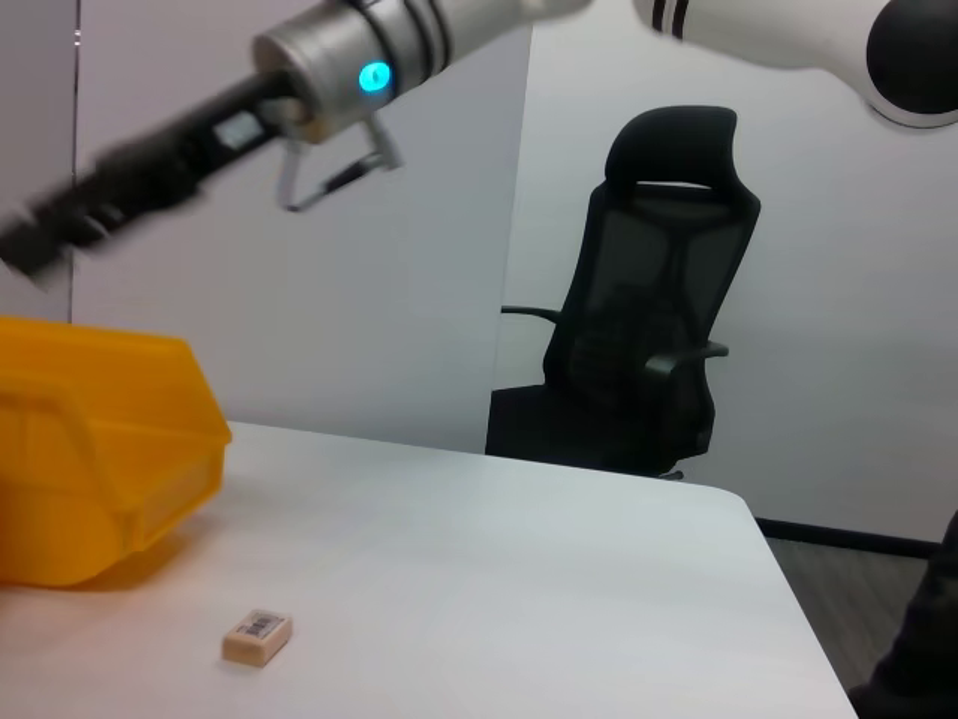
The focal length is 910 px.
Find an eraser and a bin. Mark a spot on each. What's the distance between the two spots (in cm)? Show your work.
Eraser: pixel (256, 637), depth: about 43.8 cm
Bin: pixel (90, 451), depth: about 45.7 cm
Difference in the image plane: about 12.3 cm
Depth difference = 45.7 - 43.8 = 1.9 cm
Distance = sqrt(difference in the image plane^2 + depth difference^2) = sqrt(12.3^2 + 1.9^2) = 12.4 cm
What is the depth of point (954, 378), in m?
2.62
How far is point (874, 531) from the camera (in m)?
2.73
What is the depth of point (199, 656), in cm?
44.1
